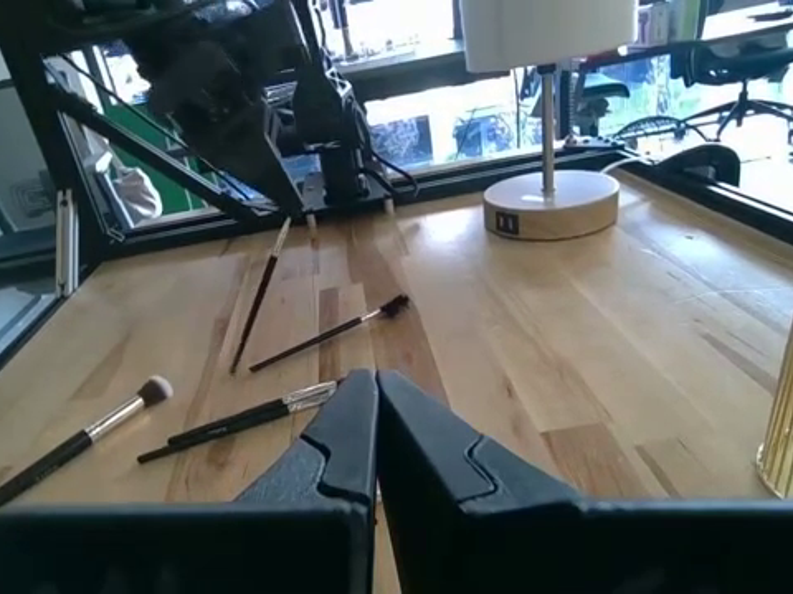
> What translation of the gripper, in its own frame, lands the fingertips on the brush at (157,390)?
It's 143 mm to the left, 155 mm down and 266 mm forward in the gripper's frame.
